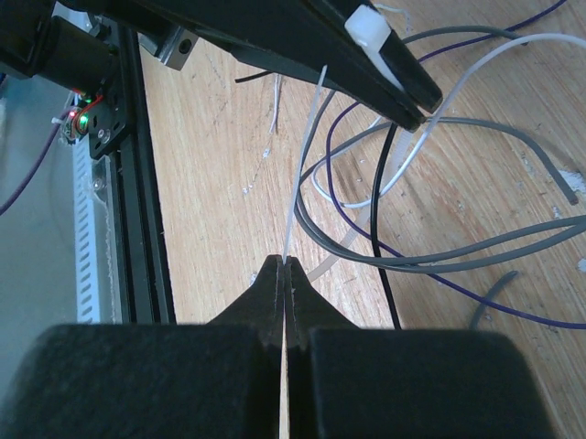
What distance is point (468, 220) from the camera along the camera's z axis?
164 millimetres

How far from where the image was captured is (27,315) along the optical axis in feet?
1.318

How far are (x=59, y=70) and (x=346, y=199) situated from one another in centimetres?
33.1

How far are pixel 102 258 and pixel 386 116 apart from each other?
31.3 cm

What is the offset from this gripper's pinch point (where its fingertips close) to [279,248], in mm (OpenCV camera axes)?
(-4, -2, 73)

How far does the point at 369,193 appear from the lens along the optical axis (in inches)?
7.68

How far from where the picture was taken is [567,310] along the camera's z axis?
13.7 cm

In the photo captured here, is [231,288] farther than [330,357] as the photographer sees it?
Yes

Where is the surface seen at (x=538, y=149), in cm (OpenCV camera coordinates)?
(10.5, -3.1, 15.3)

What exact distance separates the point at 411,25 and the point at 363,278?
14.5 centimetres

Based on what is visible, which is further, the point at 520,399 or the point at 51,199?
the point at 51,199

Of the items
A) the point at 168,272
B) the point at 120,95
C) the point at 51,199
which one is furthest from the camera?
the point at 51,199

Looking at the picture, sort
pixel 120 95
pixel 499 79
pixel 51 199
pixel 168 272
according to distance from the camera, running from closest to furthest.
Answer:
pixel 499 79
pixel 168 272
pixel 120 95
pixel 51 199

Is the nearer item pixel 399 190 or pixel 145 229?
pixel 399 190

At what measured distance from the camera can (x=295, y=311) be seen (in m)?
0.087

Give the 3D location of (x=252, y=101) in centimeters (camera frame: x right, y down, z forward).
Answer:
(-3.2, -8.8, 26.4)

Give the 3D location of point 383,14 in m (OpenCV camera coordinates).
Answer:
(0.053, -0.125, 0.214)

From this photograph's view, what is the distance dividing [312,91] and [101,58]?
269mm

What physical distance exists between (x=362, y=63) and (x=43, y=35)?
36.7cm

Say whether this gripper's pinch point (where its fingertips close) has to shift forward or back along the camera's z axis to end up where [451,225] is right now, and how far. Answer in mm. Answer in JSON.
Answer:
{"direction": "forward", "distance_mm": 19}

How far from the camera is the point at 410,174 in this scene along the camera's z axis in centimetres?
18.4

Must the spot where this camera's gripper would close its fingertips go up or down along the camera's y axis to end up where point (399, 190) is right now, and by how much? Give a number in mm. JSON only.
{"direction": "up", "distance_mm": 34}

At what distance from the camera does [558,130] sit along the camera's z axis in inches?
5.93

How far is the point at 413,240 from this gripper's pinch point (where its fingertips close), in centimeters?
7.0

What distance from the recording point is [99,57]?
369 millimetres

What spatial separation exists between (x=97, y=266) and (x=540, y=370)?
341 millimetres

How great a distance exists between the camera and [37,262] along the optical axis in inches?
16.43
